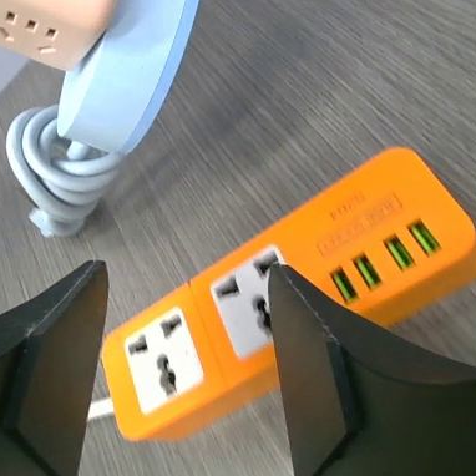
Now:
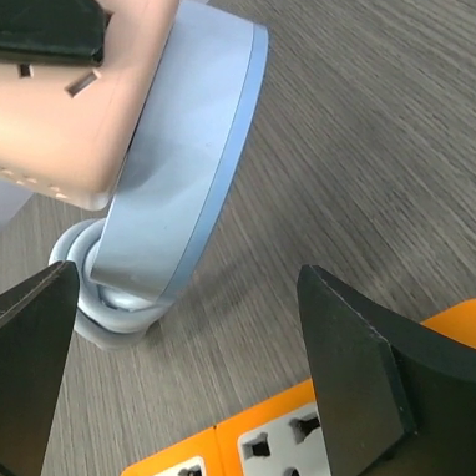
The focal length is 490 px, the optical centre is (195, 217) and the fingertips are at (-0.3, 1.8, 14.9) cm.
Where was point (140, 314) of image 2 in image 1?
[95, 179]
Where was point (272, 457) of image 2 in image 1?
[241, 292]
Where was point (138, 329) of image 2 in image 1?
[93, 198]
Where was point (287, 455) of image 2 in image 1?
[254, 287]
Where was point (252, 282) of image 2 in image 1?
[190, 160]
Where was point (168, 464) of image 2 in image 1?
[149, 319]
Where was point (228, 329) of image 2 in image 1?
[174, 203]
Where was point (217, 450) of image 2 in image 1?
[193, 299]
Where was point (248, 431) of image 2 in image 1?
[218, 278]
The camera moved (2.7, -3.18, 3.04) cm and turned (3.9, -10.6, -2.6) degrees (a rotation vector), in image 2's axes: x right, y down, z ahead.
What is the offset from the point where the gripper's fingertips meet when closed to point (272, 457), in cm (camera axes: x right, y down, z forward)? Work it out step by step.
Match in image 1: (241, 292)
Lens distortion: small
Corrected for the turn = (241, 292) rotated by (-3.9, 10.6, 2.6) degrees = (332, 334)
Shift in y = 334 − 457 = -123 px
Pixels from centre = 334 − 217 = 117 px
Depth = (focal length × move down − pixels from centre × move ahead) ÷ shift = (490 × (-3.18) − 117 × 3.04) ÷ (-123) = (-1558.2 − 355.68) ÷ (-123) = -1913.88 ÷ (-123) = 15.6 cm
Right of the camera = (x − centre x) × depth ÷ focal length = (272 − 195) × 15.6 ÷ 490 = 2.5 cm
Down from the camera = (y − centre y) × depth ÷ focal length = (457 − 217) × 15.6 ÷ 490 = 7.6 cm
From the fingertips = (right, down, depth) − fingertips = (2.5, 7.6, 15.6) − (-0.3, 1.8, 14.9) = (2.8, 5.8, 0.7) cm
Would closing now pinch that exact spot? no
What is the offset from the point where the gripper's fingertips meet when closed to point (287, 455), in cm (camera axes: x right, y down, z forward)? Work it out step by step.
Match in image 1: (254, 287)
Lens distortion: small
Corrected for the turn = (254, 287) rotated by (-3.9, 10.6, 2.6) degrees = (346, 330)
Shift in y = 330 − 455 = -125 px
Pixels from centre = 330 − 217 = 113 px
Depth = (focal length × move down − pixels from centre × move ahead) ÷ shift = (490 × (-3.18) − 113 × 3.04) ÷ (-125) = (-1558.2 − 343.52) ÷ (-125) = -1901.72 ÷ (-125) = 15.2 cm
Right of the camera = (x − centre x) × depth ÷ focal length = (287 − 195) × 15.2 ÷ 490 = 2.9 cm
Down from the camera = (y − centre y) × depth ÷ focal length = (455 − 217) × 15.2 ÷ 490 = 7.4 cm
From the fingertips = (right, down, depth) − fingertips = (2.9, 7.4, 15.2) − (-0.3, 1.8, 14.9) = (3.2, 5.6, 0.3) cm
Would closing now pinch that exact spot? no
